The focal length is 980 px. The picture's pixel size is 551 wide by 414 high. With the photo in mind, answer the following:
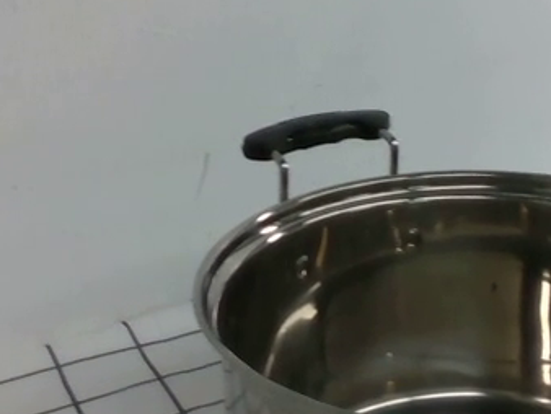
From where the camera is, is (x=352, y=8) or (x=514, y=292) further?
(x=352, y=8)

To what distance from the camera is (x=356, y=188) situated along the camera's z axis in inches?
18.98

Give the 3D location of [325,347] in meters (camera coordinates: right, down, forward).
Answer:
(0.025, 0.071, 0.491)

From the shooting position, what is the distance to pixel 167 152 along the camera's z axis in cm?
61.2

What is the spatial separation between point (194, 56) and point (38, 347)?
0.201 m

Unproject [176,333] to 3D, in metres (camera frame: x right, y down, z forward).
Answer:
(-0.062, 0.080, 0.621)

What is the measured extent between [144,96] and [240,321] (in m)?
0.214

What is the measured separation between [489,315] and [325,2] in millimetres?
244

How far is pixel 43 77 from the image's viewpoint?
558 millimetres

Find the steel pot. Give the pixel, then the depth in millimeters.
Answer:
(499, 370), 495 millimeters

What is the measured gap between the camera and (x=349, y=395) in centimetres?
50.0

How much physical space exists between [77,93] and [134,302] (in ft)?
0.468

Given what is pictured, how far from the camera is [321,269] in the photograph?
1.577 ft

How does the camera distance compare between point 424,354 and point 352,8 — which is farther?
point 352,8

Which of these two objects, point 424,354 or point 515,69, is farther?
point 515,69

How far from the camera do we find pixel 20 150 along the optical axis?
56.4 cm

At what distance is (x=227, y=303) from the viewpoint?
16.05 inches

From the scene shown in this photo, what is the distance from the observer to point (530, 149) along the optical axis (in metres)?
0.768
